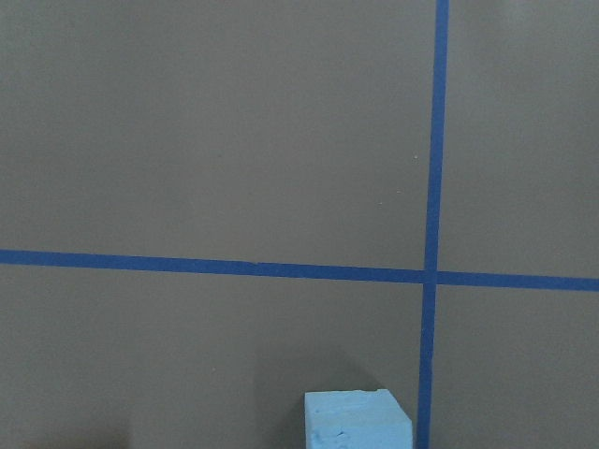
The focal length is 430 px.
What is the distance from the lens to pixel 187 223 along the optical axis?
12.46 inches

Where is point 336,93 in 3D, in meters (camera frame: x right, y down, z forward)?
(0.028, -0.100, 0.327)

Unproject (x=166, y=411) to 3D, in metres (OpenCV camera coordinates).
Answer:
(-0.095, 0.132, 0.311)

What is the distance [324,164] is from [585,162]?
205 millimetres

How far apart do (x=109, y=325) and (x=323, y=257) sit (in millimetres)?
161

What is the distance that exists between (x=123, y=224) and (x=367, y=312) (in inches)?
7.46

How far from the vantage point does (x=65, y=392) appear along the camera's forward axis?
306 mm

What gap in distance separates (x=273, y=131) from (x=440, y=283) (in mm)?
169

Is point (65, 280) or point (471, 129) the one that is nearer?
point (65, 280)

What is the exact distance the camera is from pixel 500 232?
33.2cm

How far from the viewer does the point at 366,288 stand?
12.75 inches

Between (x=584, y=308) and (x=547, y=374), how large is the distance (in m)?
0.059

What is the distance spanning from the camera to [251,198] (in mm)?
320

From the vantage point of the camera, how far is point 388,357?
1.059 feet

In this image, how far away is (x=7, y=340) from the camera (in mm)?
305

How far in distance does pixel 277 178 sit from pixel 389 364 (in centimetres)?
16.2

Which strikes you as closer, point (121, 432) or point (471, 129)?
point (121, 432)

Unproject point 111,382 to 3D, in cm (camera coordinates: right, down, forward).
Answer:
(-13.3, 11.1, 30.9)

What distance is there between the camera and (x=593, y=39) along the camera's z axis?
0.342 m

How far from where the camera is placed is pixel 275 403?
1.037 ft
